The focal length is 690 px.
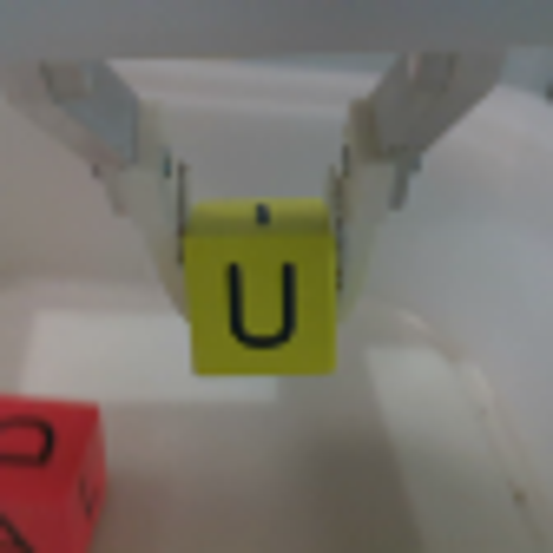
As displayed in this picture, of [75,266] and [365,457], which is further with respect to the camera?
[75,266]

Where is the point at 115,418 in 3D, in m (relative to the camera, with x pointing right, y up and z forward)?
(-0.058, -0.049, 0.240)

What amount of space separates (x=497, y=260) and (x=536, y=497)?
8.7 cm

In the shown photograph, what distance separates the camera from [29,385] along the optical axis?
0.808 ft

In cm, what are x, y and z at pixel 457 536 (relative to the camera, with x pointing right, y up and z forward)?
(5.5, -8.1, 21.9)

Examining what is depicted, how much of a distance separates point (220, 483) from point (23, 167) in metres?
0.139

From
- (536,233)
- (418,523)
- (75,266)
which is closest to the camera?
(418,523)

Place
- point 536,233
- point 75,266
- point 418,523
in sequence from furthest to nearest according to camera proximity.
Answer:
1. point 75,266
2. point 536,233
3. point 418,523

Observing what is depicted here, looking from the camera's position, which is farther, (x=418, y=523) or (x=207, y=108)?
(x=207, y=108)

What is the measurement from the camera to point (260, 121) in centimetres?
26.3

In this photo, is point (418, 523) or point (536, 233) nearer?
point (418, 523)

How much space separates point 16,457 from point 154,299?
11.5cm

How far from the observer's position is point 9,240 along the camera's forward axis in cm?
28.1

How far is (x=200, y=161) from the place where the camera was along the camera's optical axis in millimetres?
267

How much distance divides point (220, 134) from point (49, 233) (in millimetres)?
81

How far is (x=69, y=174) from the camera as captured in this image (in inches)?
10.50

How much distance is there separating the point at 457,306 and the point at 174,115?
13.6 cm

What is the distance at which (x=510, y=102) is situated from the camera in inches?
10.68

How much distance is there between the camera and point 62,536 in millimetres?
181

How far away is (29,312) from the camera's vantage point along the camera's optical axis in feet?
0.901

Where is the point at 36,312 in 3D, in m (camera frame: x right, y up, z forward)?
(-0.098, -0.014, 0.275)

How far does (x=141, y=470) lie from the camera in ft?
0.735

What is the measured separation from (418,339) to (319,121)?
0.098 m
